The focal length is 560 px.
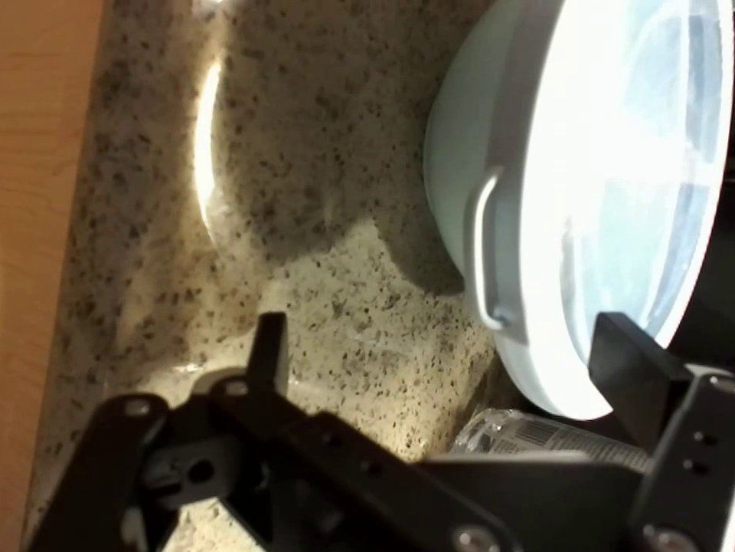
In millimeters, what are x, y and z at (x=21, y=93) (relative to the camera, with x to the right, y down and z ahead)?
(-83, -44, 130)

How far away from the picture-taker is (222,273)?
16.3 centimetres

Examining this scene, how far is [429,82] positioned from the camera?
24.5 centimetres

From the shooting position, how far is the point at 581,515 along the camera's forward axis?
0.086 metres

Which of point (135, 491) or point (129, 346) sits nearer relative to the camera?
point (135, 491)

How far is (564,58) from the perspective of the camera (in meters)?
0.154

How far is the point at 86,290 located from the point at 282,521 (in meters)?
0.073

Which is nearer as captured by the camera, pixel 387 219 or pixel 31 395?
pixel 31 395

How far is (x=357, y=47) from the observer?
0.661 feet

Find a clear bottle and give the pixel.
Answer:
(543, 432)

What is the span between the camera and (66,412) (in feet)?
0.425

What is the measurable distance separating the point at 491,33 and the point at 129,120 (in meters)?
0.127

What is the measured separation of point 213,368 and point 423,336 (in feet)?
0.420

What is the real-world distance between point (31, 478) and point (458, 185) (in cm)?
15.1

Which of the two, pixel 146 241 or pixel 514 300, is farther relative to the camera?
pixel 514 300

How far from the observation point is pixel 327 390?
211 mm

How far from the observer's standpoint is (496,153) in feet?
0.521

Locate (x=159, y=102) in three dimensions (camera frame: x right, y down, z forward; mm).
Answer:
(-53, -44, 140)
